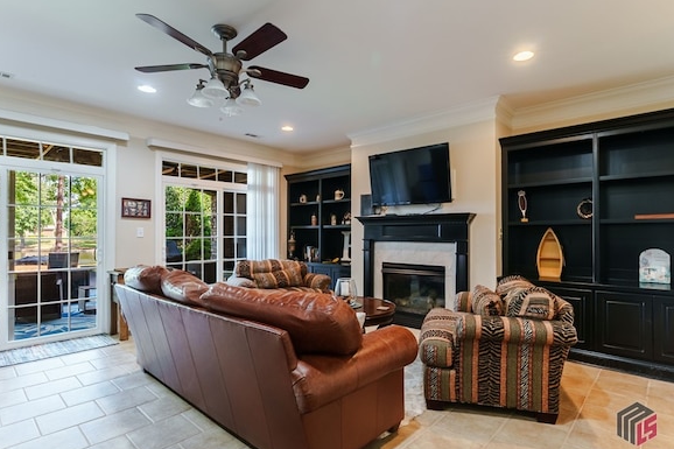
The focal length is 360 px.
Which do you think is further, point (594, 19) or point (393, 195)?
point (393, 195)

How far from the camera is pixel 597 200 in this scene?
3.52 meters

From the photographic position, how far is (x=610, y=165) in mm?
3737

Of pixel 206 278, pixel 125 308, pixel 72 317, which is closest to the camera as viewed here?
pixel 125 308

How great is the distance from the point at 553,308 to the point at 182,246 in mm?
4588

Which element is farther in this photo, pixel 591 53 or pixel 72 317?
pixel 72 317

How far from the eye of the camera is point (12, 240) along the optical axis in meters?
3.83

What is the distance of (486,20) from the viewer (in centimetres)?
247

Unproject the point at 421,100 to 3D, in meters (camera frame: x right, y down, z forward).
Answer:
(0.95, -1.38, 4.00)

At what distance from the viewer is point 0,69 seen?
3.23 metres

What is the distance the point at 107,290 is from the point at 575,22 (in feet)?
17.4

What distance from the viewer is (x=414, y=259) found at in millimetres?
4539

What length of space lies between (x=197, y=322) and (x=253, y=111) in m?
3.00

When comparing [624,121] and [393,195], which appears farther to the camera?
[393,195]

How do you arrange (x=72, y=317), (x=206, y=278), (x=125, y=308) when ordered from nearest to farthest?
(x=125, y=308)
(x=72, y=317)
(x=206, y=278)

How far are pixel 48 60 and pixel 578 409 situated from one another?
4986 mm

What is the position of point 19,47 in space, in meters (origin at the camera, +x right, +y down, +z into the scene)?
(-2.52, -1.41, 2.86)

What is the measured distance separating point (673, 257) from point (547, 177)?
4.48ft

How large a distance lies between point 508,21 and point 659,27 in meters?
1.12

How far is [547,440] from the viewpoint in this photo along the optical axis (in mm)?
2124

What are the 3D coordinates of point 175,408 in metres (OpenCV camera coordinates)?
(-1.14, 1.30, 2.52)

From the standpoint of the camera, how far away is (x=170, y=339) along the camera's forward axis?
246 cm

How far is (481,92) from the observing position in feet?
12.2
